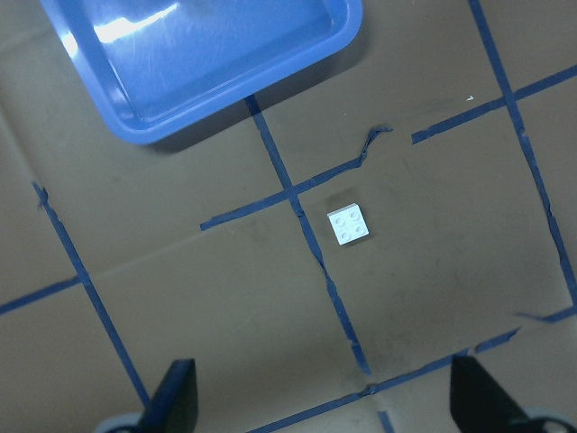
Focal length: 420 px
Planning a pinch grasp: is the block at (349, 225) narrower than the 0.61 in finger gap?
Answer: nope
